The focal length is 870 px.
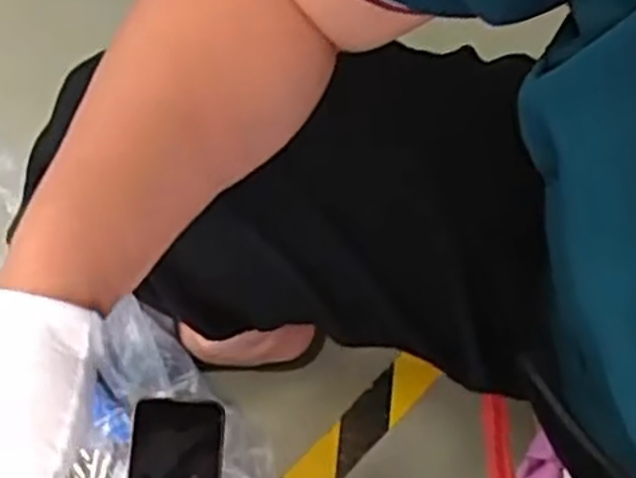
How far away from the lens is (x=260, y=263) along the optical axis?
465mm

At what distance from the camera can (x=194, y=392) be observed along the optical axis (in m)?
0.737

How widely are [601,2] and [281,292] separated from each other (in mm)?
267

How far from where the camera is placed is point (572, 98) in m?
0.277

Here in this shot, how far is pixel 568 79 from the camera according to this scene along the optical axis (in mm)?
275

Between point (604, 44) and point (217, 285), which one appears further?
point (217, 285)

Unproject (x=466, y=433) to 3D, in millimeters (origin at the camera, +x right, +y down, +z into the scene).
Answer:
(140, 184, 821)

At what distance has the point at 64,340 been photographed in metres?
0.291

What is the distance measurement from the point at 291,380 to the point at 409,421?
0.119m

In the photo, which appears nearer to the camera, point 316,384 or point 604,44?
point 604,44

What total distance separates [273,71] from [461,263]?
175mm

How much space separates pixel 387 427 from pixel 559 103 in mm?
603

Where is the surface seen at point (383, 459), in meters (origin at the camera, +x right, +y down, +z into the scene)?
(0.062, 0.209, 0.815)

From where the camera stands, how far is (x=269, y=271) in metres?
0.470

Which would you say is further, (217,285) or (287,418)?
(287,418)

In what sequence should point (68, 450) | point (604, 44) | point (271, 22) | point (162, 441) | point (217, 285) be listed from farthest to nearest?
point (162, 441)
point (217, 285)
point (271, 22)
point (68, 450)
point (604, 44)

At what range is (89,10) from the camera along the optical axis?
1297 mm

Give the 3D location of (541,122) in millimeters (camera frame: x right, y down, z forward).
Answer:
(76, -39, 301)

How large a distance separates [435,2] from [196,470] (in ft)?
1.562

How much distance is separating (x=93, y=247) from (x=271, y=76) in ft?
0.399

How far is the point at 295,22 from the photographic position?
0.391m

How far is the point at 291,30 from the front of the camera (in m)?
0.392

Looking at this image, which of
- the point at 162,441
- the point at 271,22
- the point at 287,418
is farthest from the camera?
the point at 287,418
